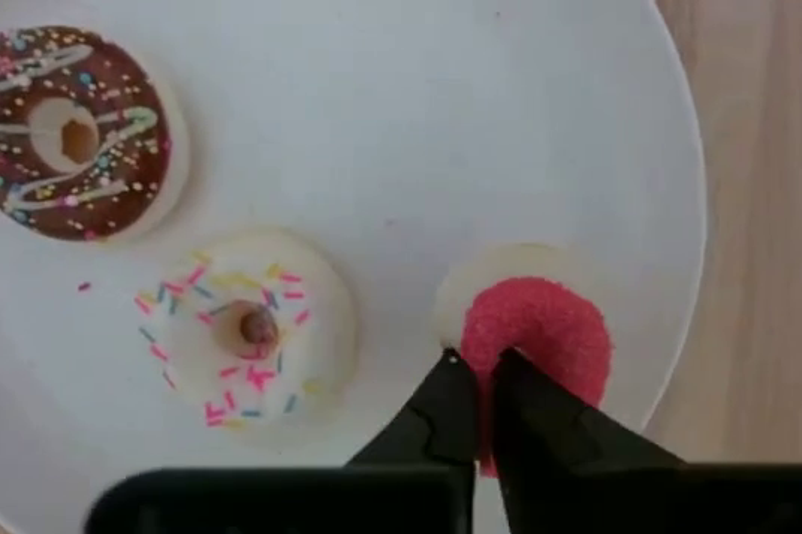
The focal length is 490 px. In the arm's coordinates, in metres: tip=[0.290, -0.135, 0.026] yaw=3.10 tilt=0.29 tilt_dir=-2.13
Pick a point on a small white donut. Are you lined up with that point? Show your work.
Small white donut: pixel (253, 325)
Spot straight below the gripper: (453, 335)
Offset right in the picture ≈ -0.051 m
Offset up in the picture ≈ 0.006 m
Picture right, in the arm's axes = (cos(yaw), sin(yaw)) = (cos(3.10), sin(3.10)) = (-0.999, 0.042)
Picture up, in the arm's axes = (-sin(yaw), cos(yaw)) = (-0.042, -0.999)
Move = offset right × picture right + offset up × picture up = -0.051 × (-0.999, 0.042) + 0.006 × (-0.042, -0.999) = (0.051, -0.008) m
New position = tip + move = (0.290, -0.135) + (0.051, -0.008) = (0.341, -0.143) m
Distance to move = √(0.051² + (-0.008)²) = 0.052 m
Lined up (within 0.02 m)? 0.052 ≥ 0.02, so no
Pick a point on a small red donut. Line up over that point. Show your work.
Small red donut: pixel (536, 332)
Spot straight below the gripper: (453, 335)
Offset right in the picture ≈ 0.011 m
Offset up in the picture ≈ 0.008 m
Picture right, in the arm's axes = (cos(yaw), sin(yaw)) = (cos(3.10), sin(3.10)) = (-0.999, 0.042)
Picture up, in the arm's axes = (-sin(yaw), cos(yaw)) = (-0.042, -0.999)
Move = offset right × picture right + offset up × picture up = 0.011 × (-0.999, 0.042) + 0.008 × (-0.042, -0.999) = (-0.011, -0.008) m
New position = tip + move = (0.290, -0.135) + (-0.011, -0.008) = (0.279, -0.143) m
Distance to move = √((-0.011)² + (-0.008)²) = 0.014 m
Lined up to begin with (within 0.02 m)? 0.014 < 0.02, so yes
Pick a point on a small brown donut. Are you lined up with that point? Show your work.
Small brown donut: pixel (62, 133)
Spot straight below the gripper: (453, 335)
Offset right in the picture ≈ -0.091 m
Offset up in the picture ≈ 0.051 m
Picture right, in the arm's axes = (cos(yaw), sin(yaw)) = (cos(3.10), sin(3.10)) = (-0.999, 0.042)
Picture up, in the arm's axes = (-sin(yaw), cos(yaw)) = (-0.042, -0.999)
Move = offset right × picture right + offset up × picture up = -0.091 × (-0.999, 0.042) + 0.051 × (-0.042, -0.999) = (0.089, -0.055) m
New position = tip + move = (0.290, -0.135) + (0.089, -0.055) = (0.379, -0.190) m
Distance to move = √(0.089² + (-0.055)²) = 0.105 m
Lined up (within 0.02 m)? 0.105 ≥ 0.02, so no
